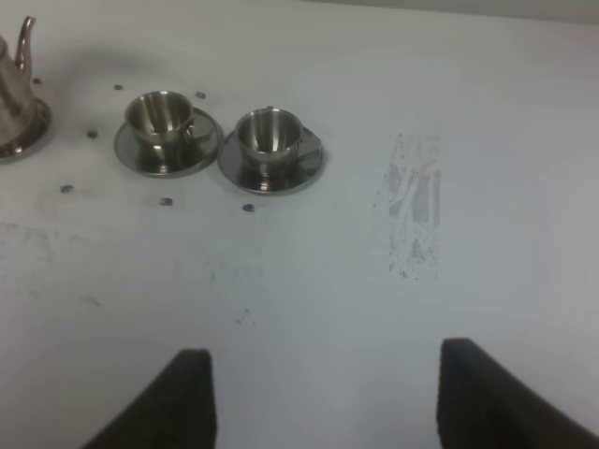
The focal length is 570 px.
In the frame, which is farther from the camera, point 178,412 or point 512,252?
point 512,252

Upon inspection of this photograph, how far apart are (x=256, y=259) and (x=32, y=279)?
16.5 centimetres

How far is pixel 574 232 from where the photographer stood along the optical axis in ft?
1.503

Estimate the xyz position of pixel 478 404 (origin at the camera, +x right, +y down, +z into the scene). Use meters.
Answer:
(0.029, 0.029, 0.094)

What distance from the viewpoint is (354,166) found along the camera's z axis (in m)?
0.505

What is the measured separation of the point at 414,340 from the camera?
0.393m

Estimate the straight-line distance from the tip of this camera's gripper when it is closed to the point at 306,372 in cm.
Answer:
26.6

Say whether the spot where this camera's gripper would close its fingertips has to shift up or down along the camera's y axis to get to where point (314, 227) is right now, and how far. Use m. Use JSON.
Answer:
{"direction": "up", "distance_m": 0.028}

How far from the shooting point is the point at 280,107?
1.836ft

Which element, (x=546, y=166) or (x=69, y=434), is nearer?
(x=69, y=434)

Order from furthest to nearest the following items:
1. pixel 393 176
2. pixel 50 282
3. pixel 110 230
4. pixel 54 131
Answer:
pixel 54 131
pixel 393 176
pixel 110 230
pixel 50 282

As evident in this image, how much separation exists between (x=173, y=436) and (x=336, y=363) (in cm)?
30.1

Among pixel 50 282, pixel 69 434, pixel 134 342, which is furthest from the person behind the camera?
pixel 50 282

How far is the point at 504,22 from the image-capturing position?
663mm

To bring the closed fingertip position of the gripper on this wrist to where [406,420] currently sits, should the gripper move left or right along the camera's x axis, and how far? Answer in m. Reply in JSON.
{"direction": "right", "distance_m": 0.063}

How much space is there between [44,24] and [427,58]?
427 mm

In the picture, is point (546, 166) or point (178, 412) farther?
point (546, 166)

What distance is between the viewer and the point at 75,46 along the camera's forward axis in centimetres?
62.0

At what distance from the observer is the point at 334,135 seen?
0.532m

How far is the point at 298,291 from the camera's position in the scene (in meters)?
0.419

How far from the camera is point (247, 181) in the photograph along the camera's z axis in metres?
0.481

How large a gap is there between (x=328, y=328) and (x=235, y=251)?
0.321 ft

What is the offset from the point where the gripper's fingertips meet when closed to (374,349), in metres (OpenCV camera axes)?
(0.047, 0.055, 0.268)

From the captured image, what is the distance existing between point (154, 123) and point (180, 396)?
438 mm

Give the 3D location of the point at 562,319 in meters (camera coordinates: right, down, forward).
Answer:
(0.184, 0.066, 0.406)

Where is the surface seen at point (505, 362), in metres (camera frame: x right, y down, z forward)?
(0.136, 0.092, 0.384)

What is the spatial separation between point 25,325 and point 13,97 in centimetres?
20.5
